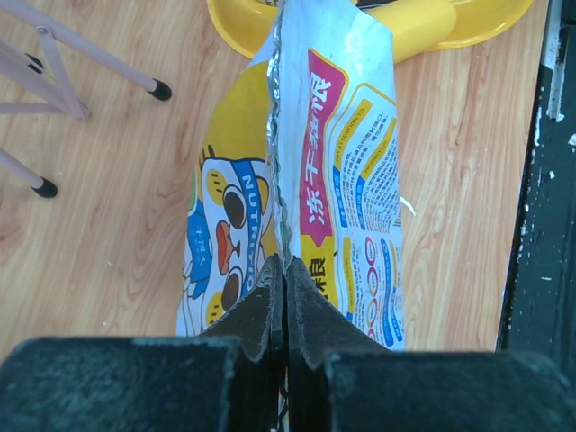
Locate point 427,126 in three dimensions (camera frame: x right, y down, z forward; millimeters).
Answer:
(149, -95, 413)

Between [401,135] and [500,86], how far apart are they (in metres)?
0.12

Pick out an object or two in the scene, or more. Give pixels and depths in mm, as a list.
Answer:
- bag (333, 162): 209 mm

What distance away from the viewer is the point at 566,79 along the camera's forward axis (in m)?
0.40

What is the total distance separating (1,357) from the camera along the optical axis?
1.391 ft

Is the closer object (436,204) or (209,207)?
(209,207)

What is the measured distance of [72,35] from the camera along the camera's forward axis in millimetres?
327

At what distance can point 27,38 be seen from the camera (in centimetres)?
48.9

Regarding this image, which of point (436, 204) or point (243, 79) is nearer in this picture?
point (243, 79)

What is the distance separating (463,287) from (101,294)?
380 mm

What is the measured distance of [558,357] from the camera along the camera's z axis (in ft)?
1.18

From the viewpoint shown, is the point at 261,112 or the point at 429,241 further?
the point at 429,241

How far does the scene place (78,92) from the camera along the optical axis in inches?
18.44

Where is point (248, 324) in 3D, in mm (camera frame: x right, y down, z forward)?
(-9, 24, 84)

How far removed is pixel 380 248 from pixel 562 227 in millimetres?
244

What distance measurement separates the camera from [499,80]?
41.2 centimetres

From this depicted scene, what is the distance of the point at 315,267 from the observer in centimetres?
17.5

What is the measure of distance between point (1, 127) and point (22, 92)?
50 millimetres
